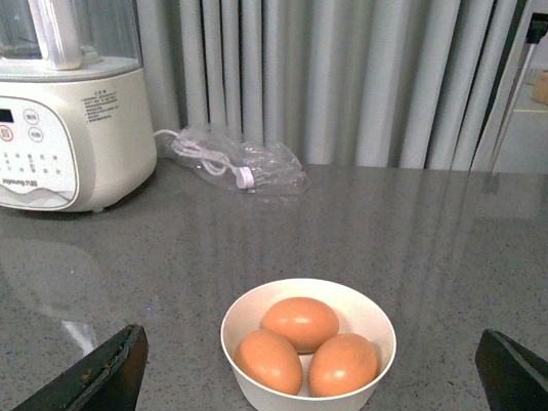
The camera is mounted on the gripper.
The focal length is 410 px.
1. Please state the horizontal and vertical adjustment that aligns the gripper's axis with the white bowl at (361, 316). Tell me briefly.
You'd move 5.9 centimeters right and 13.0 centimeters down.
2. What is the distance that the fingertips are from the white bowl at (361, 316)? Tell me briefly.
22.0 centimeters in a straight line.
